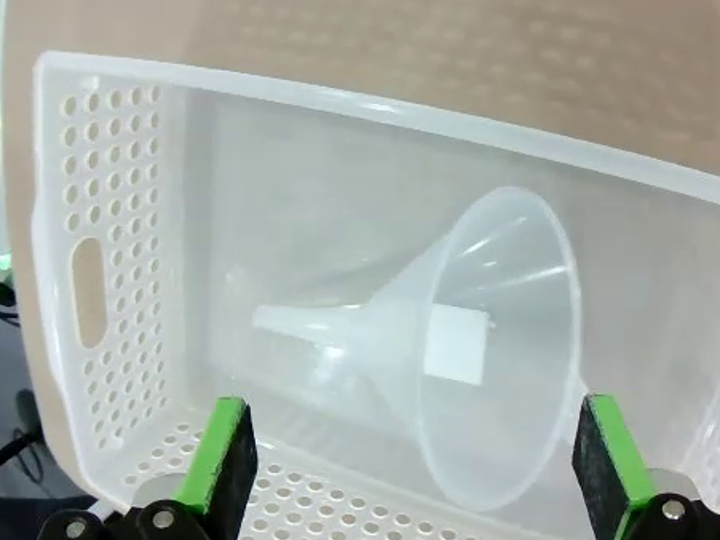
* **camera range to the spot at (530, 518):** 25.7 centimeters
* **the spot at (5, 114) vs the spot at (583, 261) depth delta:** 10.4 centimeters
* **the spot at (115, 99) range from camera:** 22.0 centimeters
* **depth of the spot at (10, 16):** 28.6 centimeters
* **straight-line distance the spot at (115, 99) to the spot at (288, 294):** 11.7 centimeters
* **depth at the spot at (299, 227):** 25.2 centimeters
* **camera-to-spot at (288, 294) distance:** 26.6 centimeters
